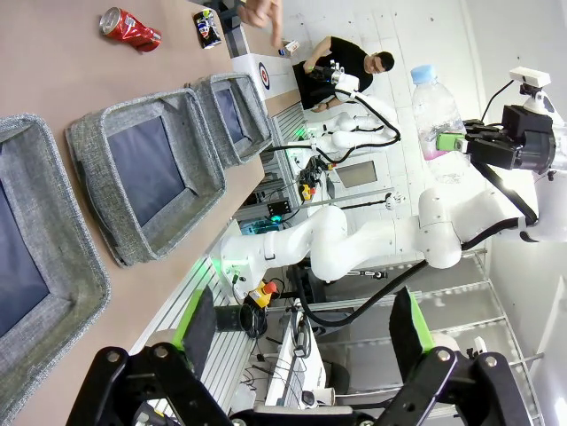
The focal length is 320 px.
Give the depth of the spot at x=127, y=126 relative to the camera. Give it in centimetres.

47.7 cm.

How far from the camera would you say the spot at x=54, y=290 is (centimetres)?

It's 30.5 cm away.

What's the z-distance of the spot at x=309, y=154 from the camera (centimetres)?

231.7 cm or so.

the depth at the spot at x=361, y=197 (centimetres)?

Its depth is about 336.0 cm.

How far is the spot at x=92, y=84 from where the picture was taken (centimetres)?

About 41.0 cm.

Estimate how far the spot at x=127, y=126 lies from the spot at x=54, y=290 in the physical scene. Give it in centimetres.

29.4 cm

distance camera the spot at x=421, y=102
Give it in centimetres.

36.7 cm from the camera.

Estimate the camera's range to the spot at x=420, y=15. Give it in centimetres.

That's 263.6 cm.

